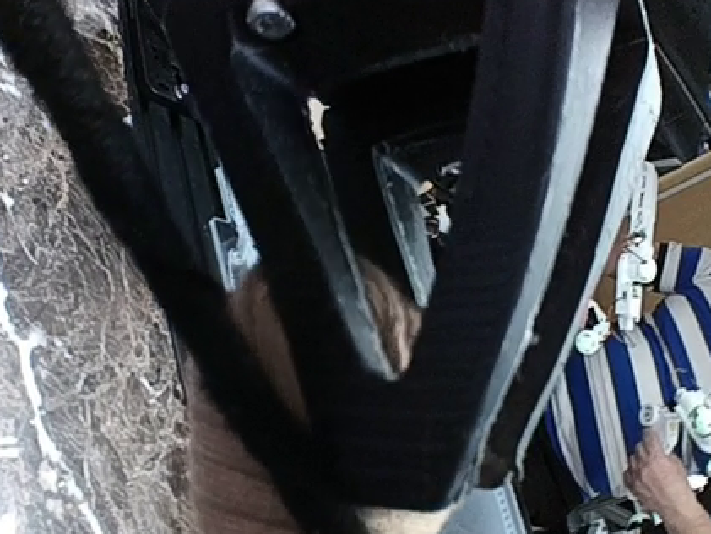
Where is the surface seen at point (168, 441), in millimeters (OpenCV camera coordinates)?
(-98, 93, 287)

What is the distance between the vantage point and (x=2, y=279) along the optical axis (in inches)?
9.34

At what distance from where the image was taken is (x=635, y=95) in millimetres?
90

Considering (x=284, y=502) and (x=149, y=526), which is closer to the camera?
(x=284, y=502)

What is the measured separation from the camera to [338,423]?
0.073 m

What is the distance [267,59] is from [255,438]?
5.3 cm

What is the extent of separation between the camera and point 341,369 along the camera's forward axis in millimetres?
73

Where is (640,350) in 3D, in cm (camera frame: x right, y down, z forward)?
(52.8, 15.1, 97.7)

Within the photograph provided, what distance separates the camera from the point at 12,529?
0.190 m

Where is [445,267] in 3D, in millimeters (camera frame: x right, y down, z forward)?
(10, 0, 67)

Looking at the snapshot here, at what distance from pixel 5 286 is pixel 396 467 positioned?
239 millimetres

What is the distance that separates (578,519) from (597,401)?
22.5 centimetres

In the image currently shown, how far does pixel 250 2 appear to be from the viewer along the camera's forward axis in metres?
0.075

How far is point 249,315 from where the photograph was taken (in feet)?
0.259

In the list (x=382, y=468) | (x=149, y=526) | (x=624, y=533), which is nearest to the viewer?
(x=382, y=468)

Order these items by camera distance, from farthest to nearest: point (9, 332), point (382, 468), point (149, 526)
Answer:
point (149, 526) → point (9, 332) → point (382, 468)

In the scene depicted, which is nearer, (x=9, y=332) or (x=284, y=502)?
(x=284, y=502)

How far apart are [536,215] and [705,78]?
5002mm

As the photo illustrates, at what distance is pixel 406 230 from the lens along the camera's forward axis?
102 millimetres

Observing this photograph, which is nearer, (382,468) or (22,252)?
(382,468)

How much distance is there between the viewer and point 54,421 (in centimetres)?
23.2

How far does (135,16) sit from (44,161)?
0.194 m

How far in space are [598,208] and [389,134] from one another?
3.8 centimetres
